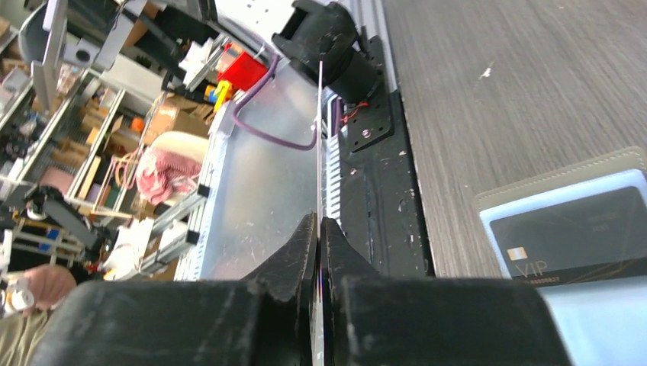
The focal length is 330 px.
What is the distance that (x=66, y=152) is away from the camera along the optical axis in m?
3.602

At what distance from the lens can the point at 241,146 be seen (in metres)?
0.736

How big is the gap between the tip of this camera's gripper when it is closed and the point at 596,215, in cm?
18.3

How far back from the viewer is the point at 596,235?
0.207m

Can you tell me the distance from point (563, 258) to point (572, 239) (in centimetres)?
1.4

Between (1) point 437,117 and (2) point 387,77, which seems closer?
(1) point 437,117

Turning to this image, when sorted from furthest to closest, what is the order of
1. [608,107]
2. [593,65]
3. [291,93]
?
[291,93]
[593,65]
[608,107]

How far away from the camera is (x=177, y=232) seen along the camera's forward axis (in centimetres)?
76.0

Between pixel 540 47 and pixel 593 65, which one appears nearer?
pixel 593 65

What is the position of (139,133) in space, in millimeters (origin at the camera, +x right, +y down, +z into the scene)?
(-2274, -616, 4004)

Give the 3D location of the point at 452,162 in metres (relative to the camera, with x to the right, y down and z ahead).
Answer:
(0.129, -0.022, 0.332)

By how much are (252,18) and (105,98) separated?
172.44 inches

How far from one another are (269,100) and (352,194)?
0.407 meters

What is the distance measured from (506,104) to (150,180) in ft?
5.231

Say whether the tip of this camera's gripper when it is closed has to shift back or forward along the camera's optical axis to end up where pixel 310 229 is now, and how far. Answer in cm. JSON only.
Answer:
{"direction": "back", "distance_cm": 3.0}

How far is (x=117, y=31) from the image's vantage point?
661 millimetres

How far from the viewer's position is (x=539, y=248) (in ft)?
0.746

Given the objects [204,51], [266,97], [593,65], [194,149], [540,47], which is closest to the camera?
[593,65]

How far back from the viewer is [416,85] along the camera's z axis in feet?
1.364

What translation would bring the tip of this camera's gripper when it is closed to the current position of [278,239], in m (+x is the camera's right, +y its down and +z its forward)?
(-0.067, 0.066, 0.344)

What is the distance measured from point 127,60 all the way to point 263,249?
4300mm

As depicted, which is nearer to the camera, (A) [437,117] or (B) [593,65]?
(B) [593,65]

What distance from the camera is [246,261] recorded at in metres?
0.533

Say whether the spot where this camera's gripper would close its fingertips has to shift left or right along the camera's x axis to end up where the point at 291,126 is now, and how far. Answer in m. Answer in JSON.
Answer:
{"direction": "left", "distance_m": 0.060}

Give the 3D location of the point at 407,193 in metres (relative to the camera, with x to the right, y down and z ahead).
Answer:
(0.089, 0.010, 0.357)

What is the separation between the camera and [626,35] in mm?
263

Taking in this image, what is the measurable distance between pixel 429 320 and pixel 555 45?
0.368 meters
